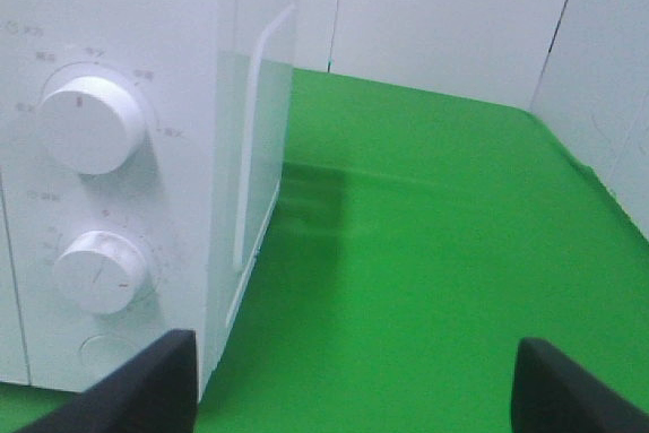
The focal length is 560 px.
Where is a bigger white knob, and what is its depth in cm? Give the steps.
Position in the image: (92, 127)
Opposite edges: (51, 155), (130, 95)
Size in the image = sqrt((130 - 51)^2 + (155 - 95)^2) = 99 px
True size ≈ 4.0 cm
Depth = focal length * true size / size in the image = 560 * 4.0 / 99 = 22.6 cm
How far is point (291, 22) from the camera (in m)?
0.433
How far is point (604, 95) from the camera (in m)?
0.791
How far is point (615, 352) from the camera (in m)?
0.465
